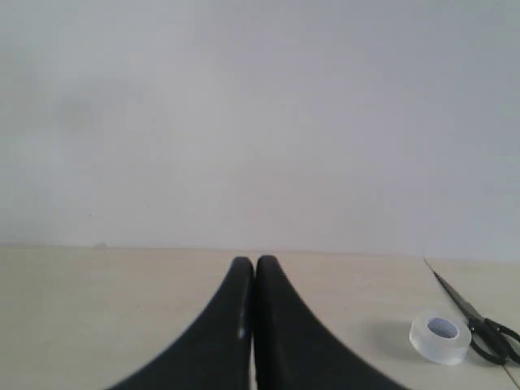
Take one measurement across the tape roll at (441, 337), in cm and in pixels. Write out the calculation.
Real size ≈ 6.4 cm
Edge pixels: (432, 360), (447, 316)
Apparent size = √((447 − 432)² + (360 − 316)²) = 46 px
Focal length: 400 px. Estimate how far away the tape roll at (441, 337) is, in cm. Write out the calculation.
Distance = focal length × real size / apparent size = 400 × 6.4 / 46 = 55.7 cm
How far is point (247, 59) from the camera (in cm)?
57.9
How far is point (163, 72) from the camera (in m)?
0.58
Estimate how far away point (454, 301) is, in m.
0.62
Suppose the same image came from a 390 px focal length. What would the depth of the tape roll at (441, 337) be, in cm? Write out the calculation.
Distance = focal length × real size / apparent size = 390 × 6.4 / 46 = 54.3 cm
